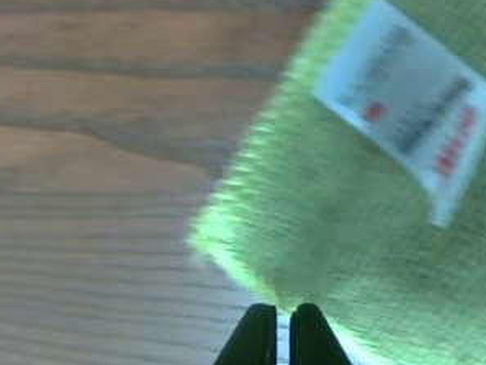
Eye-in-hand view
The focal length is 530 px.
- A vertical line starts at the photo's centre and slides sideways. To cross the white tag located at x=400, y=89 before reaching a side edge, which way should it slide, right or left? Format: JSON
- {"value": "right"}
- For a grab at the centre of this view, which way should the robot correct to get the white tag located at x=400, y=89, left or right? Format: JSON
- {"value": "right"}
